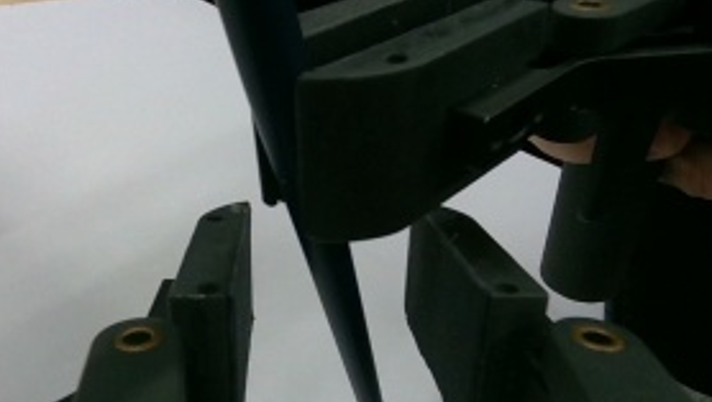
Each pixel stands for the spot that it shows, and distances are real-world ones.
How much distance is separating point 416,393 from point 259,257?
0.100 meters

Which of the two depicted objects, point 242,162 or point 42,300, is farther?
point 242,162

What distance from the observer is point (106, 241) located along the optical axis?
25.3cm

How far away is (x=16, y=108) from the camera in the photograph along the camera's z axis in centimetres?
31.7

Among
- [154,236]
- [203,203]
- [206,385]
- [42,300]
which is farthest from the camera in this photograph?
[203,203]

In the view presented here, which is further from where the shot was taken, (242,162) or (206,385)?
(242,162)

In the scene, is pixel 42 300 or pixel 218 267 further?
pixel 42 300

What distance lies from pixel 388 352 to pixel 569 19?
0.686 feet

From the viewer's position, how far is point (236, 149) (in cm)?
36.0

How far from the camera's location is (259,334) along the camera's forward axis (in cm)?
24.1

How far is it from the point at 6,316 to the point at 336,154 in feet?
0.682

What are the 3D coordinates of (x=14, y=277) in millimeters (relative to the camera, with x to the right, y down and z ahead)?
(-145, 33, 218)

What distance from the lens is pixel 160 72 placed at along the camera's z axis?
1.354 feet

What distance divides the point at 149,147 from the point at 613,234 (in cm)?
26.7

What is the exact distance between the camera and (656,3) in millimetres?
72

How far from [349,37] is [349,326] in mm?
50

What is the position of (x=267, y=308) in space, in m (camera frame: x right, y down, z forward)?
(-0.041, 0.050, 0.254)

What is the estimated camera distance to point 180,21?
513 millimetres

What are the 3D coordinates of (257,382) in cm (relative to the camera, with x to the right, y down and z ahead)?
(-4.0, 7.3, 21.9)

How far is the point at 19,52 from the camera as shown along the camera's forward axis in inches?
14.71

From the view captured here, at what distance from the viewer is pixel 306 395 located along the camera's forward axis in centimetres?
22.2

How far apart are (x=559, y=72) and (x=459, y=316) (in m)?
0.049

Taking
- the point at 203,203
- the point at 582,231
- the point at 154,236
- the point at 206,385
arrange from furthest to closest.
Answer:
the point at 203,203
the point at 154,236
the point at 582,231
the point at 206,385
